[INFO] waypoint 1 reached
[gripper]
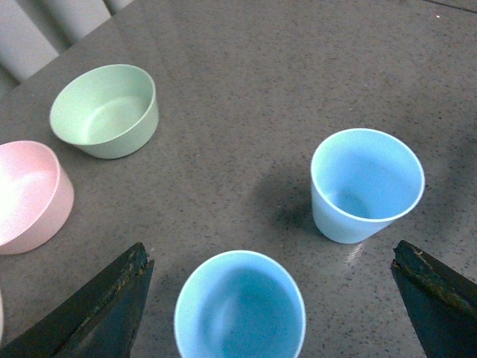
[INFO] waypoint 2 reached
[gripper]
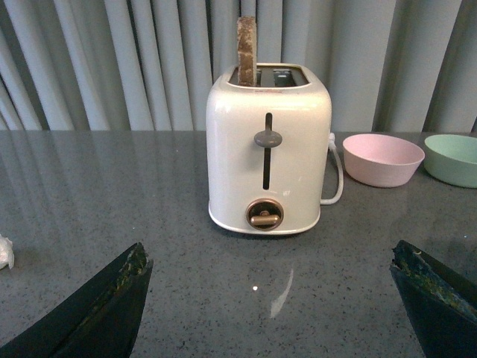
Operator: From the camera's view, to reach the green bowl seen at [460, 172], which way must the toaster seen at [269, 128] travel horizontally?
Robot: right
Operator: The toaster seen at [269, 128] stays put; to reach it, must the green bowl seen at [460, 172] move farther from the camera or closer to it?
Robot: closer
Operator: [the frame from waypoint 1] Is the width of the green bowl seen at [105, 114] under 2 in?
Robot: no
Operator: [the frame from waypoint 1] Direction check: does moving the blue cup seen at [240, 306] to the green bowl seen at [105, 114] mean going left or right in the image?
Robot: left
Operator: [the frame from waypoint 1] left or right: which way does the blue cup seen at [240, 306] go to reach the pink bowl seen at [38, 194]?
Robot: left
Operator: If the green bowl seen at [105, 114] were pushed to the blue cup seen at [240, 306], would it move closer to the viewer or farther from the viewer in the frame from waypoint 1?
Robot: closer
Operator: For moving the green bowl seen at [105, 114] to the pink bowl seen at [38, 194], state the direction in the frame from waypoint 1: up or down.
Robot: down
